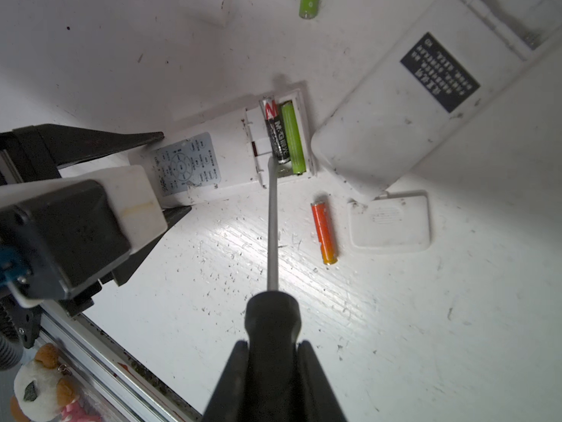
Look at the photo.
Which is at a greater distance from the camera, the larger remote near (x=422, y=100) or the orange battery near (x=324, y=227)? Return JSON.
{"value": "orange battery"}
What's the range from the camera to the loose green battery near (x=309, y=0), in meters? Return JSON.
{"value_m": 0.153}
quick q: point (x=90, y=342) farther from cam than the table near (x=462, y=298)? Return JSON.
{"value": true}
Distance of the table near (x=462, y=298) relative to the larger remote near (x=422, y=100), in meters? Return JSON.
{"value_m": 0.118}
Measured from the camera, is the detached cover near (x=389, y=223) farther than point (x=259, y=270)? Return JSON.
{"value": false}
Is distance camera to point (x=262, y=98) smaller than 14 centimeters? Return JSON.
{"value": false}
